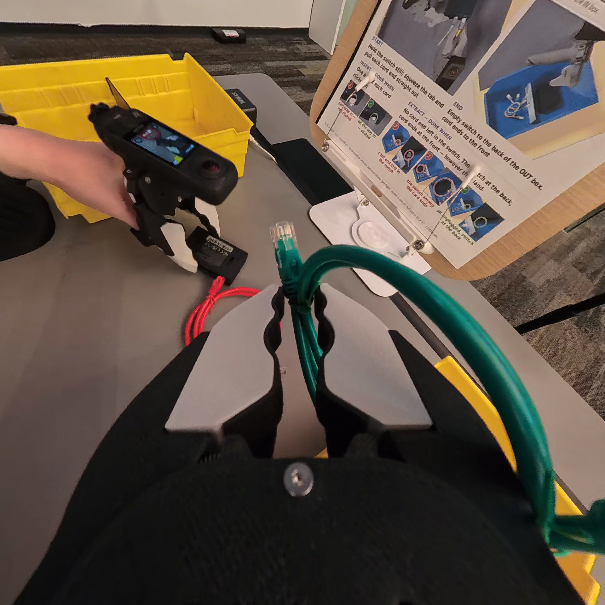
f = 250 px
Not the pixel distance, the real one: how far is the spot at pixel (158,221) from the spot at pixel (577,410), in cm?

68.0 centimetres.

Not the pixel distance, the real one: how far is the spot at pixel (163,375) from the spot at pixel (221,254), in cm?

31.9 centimetres.

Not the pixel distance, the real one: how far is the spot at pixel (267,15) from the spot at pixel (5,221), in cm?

335.7 centimetres.

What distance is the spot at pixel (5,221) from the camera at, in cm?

33.8 centimetres.

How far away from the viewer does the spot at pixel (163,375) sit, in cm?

7.8 centimetres.

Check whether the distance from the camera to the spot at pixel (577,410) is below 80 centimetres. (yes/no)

Yes.

